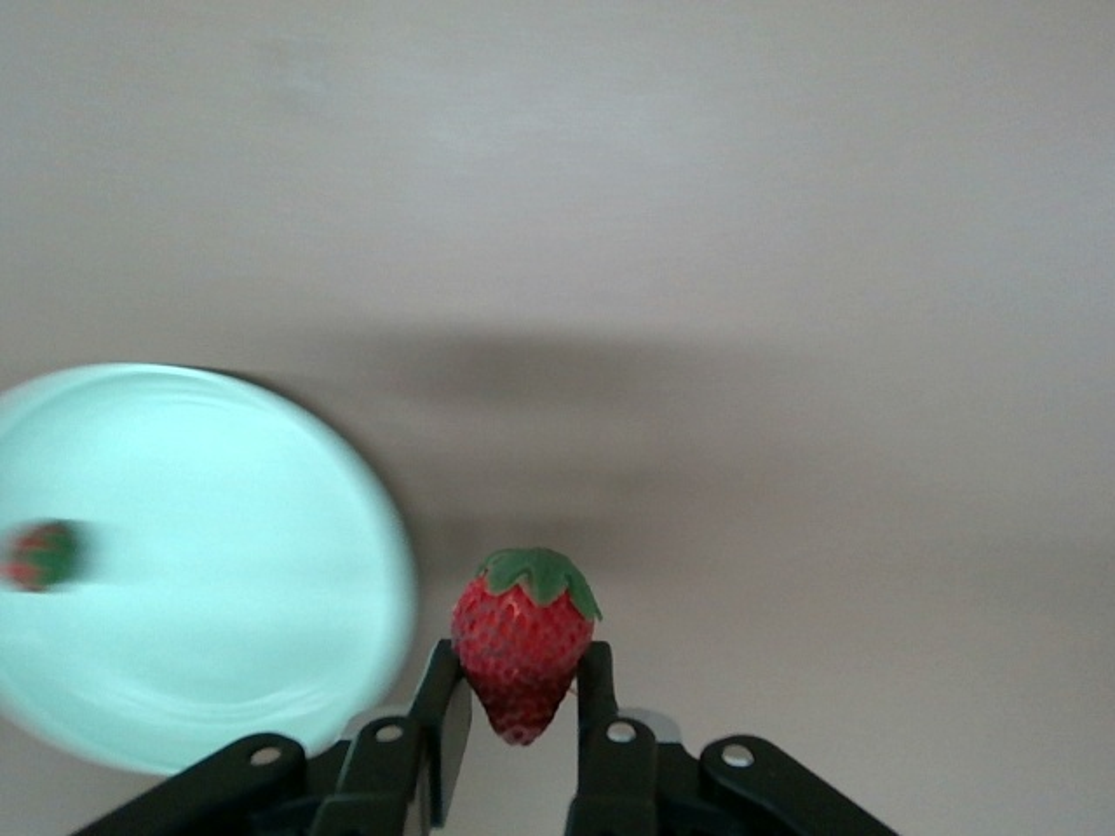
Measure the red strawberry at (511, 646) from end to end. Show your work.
Physical size ≈ 3.6 cm
Edge pixels: (480, 703), (562, 557)
Size in pixels = √((562 - 480)² + (703 - 557)²) = 167 px
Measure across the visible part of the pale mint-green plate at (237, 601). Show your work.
Physical size ≈ 15.3 cm
Edge pixels: (81, 568), (412, 568)
Size in pixels = 412 - 81 = 331 px
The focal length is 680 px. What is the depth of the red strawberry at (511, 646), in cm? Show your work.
Distance from the camera = focal length · physical size / size in pixels = 680 · 3.6 / 167 = 14.7 cm
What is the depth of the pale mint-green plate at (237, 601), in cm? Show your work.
Distance from the camera = focal length · physical size / size in pixels = 680 · 15.3 / 331 = 31.4 cm
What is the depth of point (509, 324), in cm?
29.5
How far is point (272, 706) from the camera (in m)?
0.329
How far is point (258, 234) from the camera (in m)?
0.282
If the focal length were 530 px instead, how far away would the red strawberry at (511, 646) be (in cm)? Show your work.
Distance from the camera = focal length · physical size / size in pixels = 530 · 3.6 / 167 = 11.4 cm
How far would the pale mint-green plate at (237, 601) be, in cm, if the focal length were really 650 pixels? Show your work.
Distance from the camera = focal length · physical size / size in pixels = 650 · 15.3 / 331 = 30.0 cm
